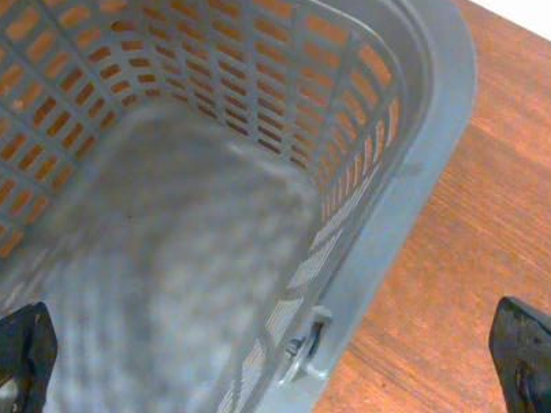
Determine the axial distance between the fingertips and the grey basket seen at (33, 29).
[A] 0.178m
[B] 0.562m
[C] 0.261m
[D] 0.383m
[C]
Move the jaws to point at the grey basket seen at (33, 29): how far each way?
[A] right 0.177m, down 0.022m
[B] right 0.177m, up 0.022m
[C] left 0.177m, up 0.022m
[D] left 0.177m, down 0.022m
[C]
